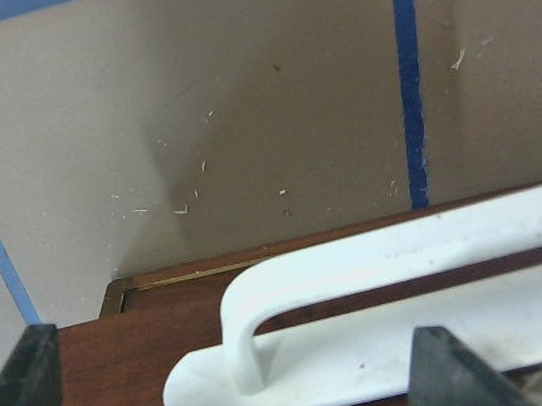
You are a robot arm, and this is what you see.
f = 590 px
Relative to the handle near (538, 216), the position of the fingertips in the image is lower.
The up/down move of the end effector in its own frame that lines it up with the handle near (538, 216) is 0.027 m up.
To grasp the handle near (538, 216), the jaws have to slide right.
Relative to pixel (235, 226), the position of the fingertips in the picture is lower.
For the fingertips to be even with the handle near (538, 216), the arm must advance 0.015 m.
